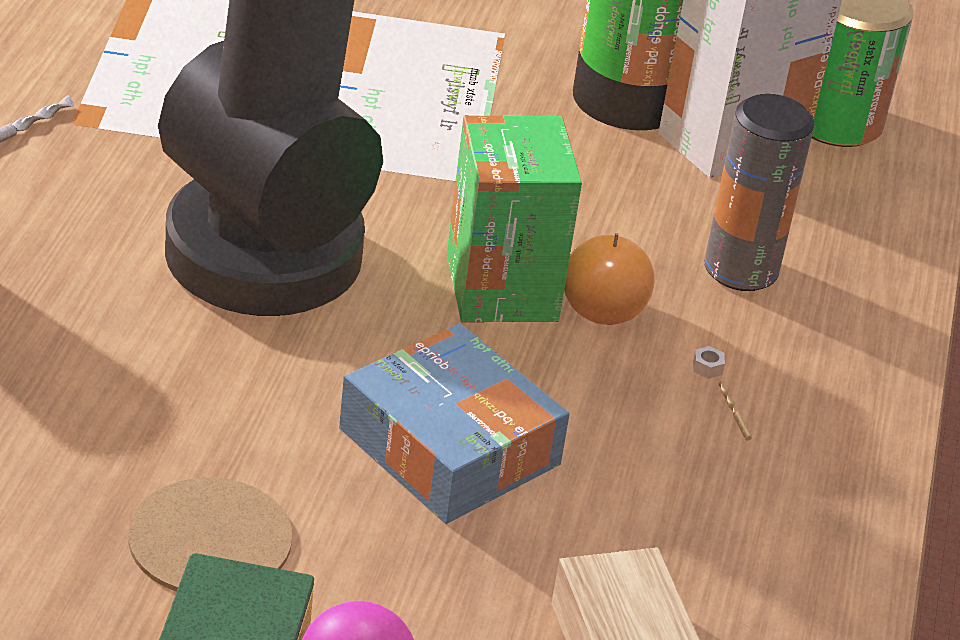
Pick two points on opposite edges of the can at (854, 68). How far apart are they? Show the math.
Real span ≈ 5.6 cm
Endpoints: (827, 62), (896, 79)
Apparent span = √((896 − 827)² + (79 − 62)²) = 71 px
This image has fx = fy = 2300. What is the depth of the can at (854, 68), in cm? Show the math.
Distance = focal length × real span ÷ apparent span = 2300 × 5.6 ÷ 71 = 181.4 cm
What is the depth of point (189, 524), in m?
1.352
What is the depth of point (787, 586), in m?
1.371
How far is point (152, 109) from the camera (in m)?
1.688
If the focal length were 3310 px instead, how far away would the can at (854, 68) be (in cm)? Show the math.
Distance = focal length × real span ÷ apparent span = 3310 × 5.6 ÷ 71 = 261.1 cm
